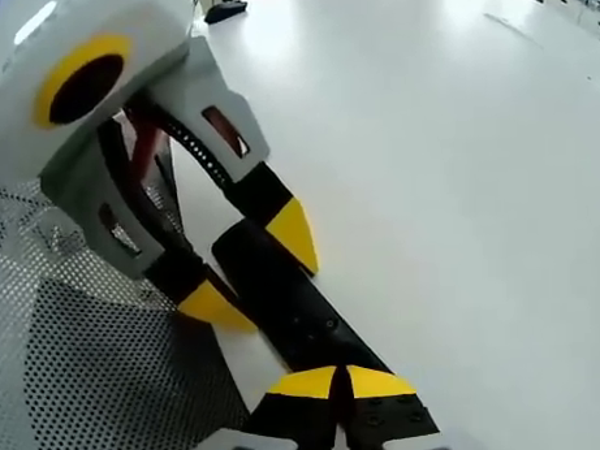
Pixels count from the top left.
The camera sees the remote at [298, 302] at a depth of 16.0 centimeters.
Measured in 3D, the distance from the spot at pixel [374, 203] to the remote at [298, 302] is 8.5 centimeters.
The spot at pixel [542, 87] lies at roughly 21.3 centimeters from the camera.
